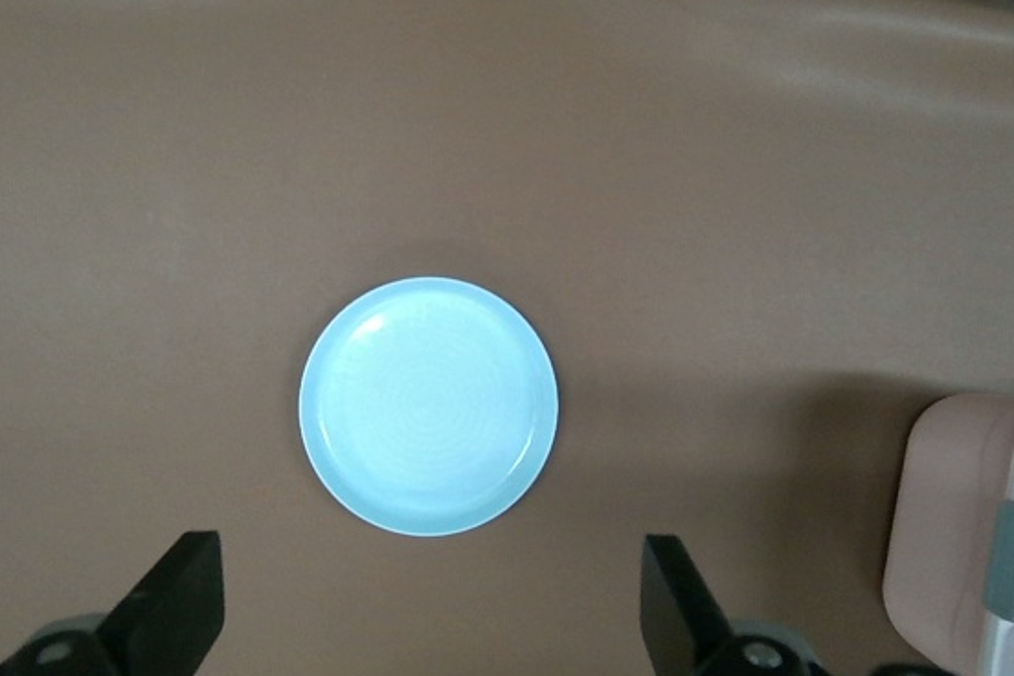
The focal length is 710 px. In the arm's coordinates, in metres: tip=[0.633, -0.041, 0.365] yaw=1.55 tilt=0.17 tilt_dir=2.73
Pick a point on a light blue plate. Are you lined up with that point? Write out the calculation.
Light blue plate: pixel (427, 397)
Where the gripper would land: (431, 426)
Error right in the picture: about -0.002 m
Error up in the picture: about 0.021 m
Picture right, in the arm's axes = (cos(yaw), sin(yaw)) = (cos(1.55), sin(1.55)) = (0.021, 1.000)
Picture up, in the arm's axes = (-sin(yaw), cos(yaw)) = (-1.000, 0.021)
Move = error right * picture right + error up * picture up = -0.002 * (0.021, 1.000) + 0.021 * (-1.000, 0.021) = (-0.021, -0.002) m
Goal = tip + move = (0.633, -0.041) + (-0.021, -0.002) = (0.612, -0.043) m
Distance to move = sqrt((-0.021)^2 + (-0.002)^2) = 0.021 m
Lined up (within 0.02 m)? 0.021 >= 0.02, so no
